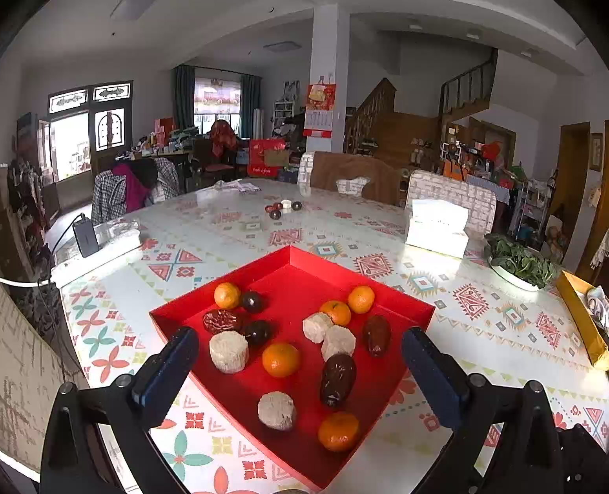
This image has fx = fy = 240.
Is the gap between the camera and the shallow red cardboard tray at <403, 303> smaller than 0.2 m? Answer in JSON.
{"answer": false}

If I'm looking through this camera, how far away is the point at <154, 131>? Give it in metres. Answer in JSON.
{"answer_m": 3.92}

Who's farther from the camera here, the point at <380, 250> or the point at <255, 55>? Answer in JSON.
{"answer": "point at <255, 55>"}

